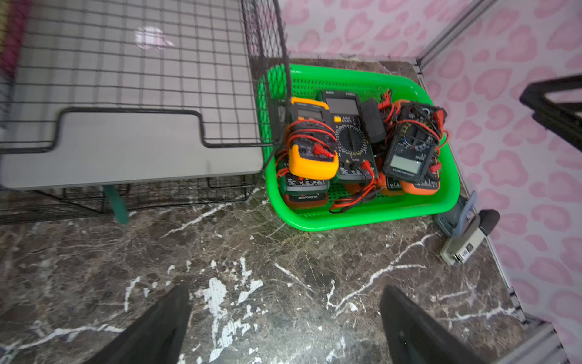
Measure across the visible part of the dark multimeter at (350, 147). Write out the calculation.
Actual size ≈ 16.5 cm
Opposite edges: (339, 91), (358, 183)
Size in the image = √((358 − 339)² + (183 − 91)²) = 94 px
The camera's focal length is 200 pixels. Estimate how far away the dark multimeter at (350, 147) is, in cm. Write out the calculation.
Distance = focal length × actual size ÷ size in the image = 200 × 16.5 ÷ 94 = 35.1 cm
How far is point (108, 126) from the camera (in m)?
0.189
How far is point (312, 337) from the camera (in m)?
0.337
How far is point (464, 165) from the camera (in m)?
0.612
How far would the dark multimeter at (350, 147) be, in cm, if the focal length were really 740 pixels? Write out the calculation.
Distance = focal length × actual size ÷ size in the image = 740 × 16.5 ÷ 94 = 129.9 cm
